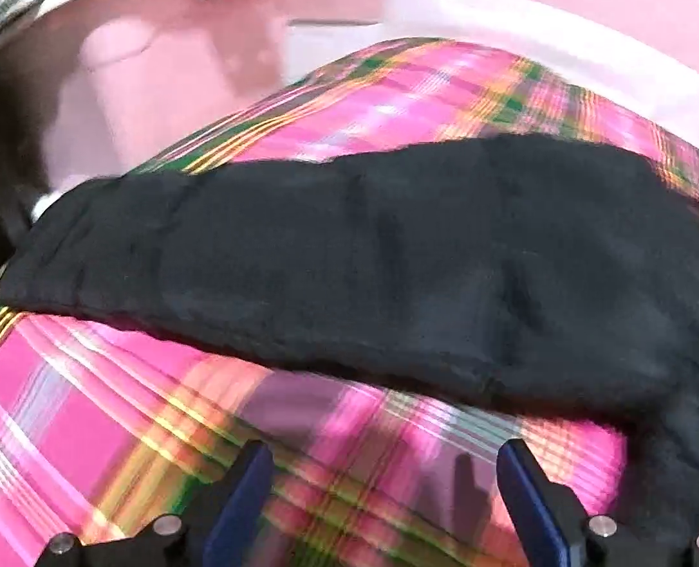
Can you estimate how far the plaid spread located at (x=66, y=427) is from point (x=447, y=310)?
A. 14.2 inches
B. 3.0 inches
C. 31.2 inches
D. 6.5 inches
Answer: D
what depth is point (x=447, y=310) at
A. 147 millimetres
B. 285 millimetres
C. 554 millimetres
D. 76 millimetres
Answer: A
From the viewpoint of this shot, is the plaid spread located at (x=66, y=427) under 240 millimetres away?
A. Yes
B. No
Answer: A
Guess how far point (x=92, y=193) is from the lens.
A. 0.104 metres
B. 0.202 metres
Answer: B
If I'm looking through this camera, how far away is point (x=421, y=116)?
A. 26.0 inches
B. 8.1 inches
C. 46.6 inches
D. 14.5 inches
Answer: D
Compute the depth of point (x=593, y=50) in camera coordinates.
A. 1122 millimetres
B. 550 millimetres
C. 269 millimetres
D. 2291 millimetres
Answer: B
